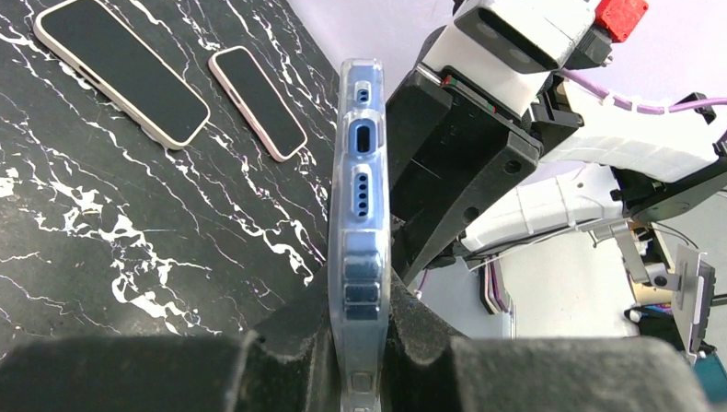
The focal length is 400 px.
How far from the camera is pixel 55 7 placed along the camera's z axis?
1.128ft

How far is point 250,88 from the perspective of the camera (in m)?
0.507

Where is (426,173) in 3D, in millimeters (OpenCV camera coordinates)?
(35, -18, 220)

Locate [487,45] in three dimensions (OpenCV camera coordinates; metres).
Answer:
(0.056, -0.072, 0.179)

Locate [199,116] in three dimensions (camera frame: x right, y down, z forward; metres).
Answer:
(-0.175, -0.095, 0.426)

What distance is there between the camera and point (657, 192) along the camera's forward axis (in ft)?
1.396

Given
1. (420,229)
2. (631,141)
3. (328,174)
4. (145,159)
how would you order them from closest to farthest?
(420,229)
(631,141)
(145,159)
(328,174)

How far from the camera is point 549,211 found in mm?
491

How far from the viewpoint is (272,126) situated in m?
0.516

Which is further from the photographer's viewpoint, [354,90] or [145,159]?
[145,159]

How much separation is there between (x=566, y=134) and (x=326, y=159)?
364mm

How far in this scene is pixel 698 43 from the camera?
588mm

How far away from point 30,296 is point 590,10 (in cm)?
36.4

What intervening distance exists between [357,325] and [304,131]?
1.669 feet

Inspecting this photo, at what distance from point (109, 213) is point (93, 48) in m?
0.153

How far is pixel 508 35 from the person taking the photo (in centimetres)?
15.7

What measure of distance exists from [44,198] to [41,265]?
0.170 feet

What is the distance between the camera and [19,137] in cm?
29.8

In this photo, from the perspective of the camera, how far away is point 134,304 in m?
0.322

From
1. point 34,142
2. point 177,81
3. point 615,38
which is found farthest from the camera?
point 177,81

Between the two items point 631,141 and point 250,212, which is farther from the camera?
point 250,212

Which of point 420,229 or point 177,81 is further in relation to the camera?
point 177,81

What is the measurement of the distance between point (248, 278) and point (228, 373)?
409mm
